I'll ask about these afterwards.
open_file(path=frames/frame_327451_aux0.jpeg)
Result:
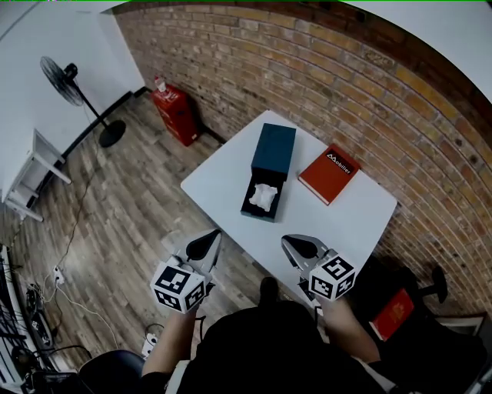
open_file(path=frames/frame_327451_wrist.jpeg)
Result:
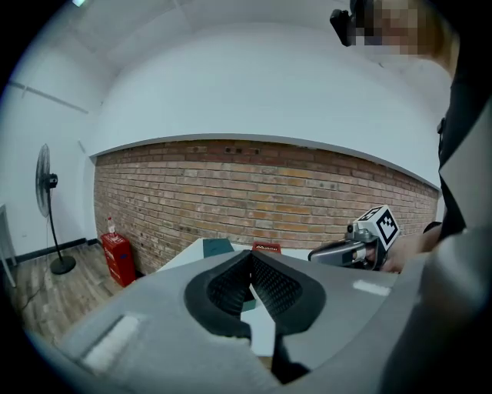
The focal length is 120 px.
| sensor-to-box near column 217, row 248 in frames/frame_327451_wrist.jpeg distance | 55cm |
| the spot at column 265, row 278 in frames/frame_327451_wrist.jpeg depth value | 8cm |
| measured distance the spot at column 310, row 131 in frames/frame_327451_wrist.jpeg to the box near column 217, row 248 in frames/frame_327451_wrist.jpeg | 80cm |
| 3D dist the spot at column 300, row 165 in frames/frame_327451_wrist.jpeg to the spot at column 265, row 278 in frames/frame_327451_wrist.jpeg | 75cm |
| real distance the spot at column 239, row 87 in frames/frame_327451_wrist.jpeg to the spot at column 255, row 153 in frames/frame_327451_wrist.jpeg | 45cm |
